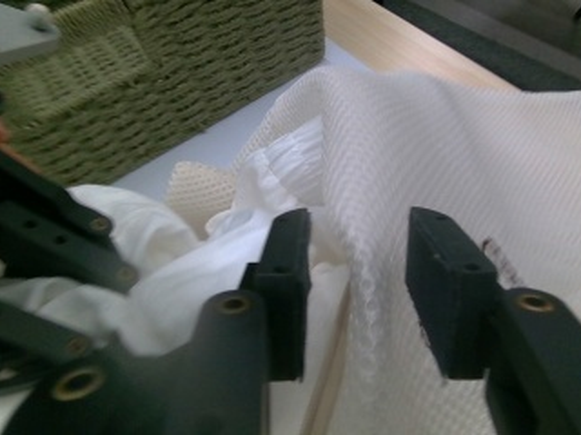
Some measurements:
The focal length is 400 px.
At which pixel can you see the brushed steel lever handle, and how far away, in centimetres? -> not in view
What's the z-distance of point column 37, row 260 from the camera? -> 14.2 cm
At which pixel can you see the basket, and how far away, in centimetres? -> column 166, row 75, 28.7 cm
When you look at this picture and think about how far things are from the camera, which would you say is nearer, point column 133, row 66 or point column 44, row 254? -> point column 44, row 254
